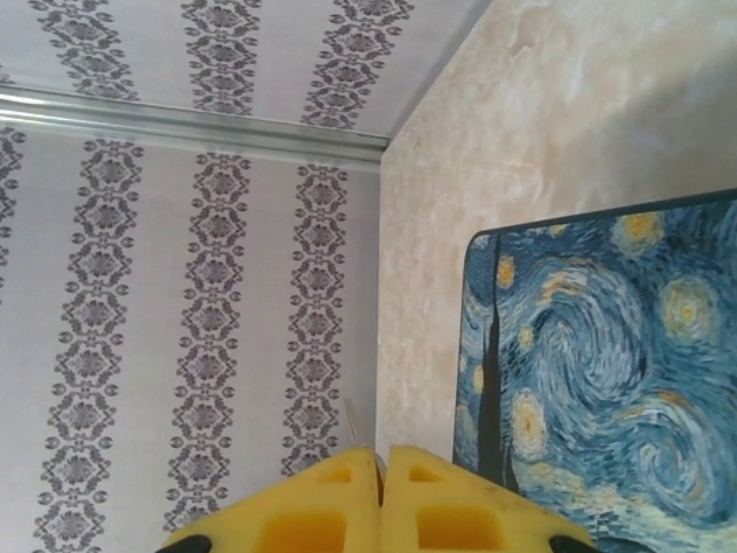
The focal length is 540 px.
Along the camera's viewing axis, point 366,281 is 737 millimeters out.
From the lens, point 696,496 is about 111 millimeters away.
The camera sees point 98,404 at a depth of 635 millimeters.
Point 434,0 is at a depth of 469 millimeters.
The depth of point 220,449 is 659 millimeters.
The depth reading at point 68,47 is 558 millimeters.
